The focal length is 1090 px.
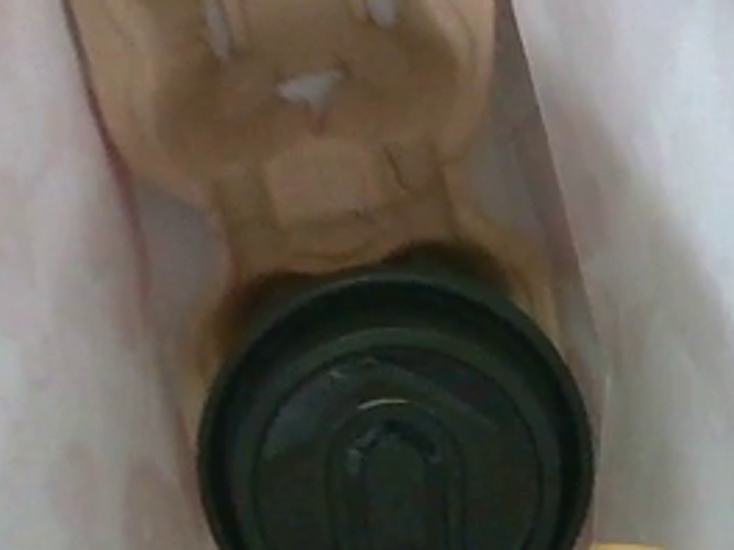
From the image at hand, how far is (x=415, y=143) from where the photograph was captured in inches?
11.71

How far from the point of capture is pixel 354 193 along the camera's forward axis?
11.71 inches

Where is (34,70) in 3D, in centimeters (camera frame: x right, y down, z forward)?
(-7.5, -4.6, 23.7)

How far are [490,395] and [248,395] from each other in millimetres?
54

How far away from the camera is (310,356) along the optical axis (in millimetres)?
242

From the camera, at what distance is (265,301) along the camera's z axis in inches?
11.86

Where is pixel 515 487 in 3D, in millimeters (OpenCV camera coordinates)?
(32, 46, 244)

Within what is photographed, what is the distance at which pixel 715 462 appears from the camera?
21.6 cm

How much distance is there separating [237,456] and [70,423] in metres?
0.040

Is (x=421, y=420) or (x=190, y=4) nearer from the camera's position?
(x=421, y=420)

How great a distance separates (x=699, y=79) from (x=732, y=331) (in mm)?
45

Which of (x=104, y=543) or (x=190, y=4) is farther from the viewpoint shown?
(x=190, y=4)

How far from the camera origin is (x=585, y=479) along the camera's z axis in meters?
0.246

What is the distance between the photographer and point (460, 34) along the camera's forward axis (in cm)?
28.6

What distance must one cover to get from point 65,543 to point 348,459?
64 millimetres

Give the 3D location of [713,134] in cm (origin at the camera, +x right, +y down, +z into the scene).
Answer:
(5.6, -2.3, 18.2)

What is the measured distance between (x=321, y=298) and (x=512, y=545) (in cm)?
6.8

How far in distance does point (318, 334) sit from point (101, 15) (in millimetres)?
101

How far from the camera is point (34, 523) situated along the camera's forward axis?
0.199 m

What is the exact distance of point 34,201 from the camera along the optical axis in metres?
0.226
